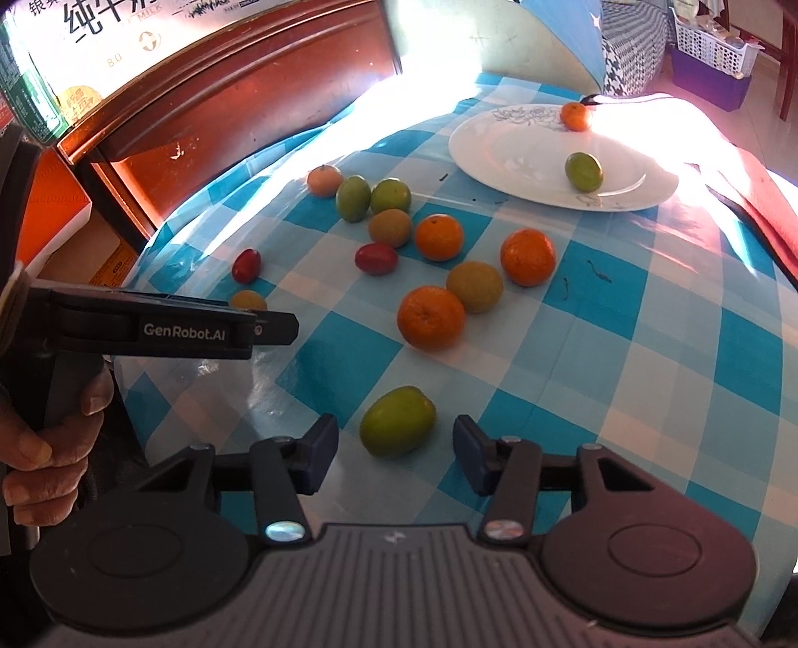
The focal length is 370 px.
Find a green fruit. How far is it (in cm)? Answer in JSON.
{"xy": [397, 422], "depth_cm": 15.5}
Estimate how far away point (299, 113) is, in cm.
40.1
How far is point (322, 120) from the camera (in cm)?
43.4
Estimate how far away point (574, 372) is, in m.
0.17
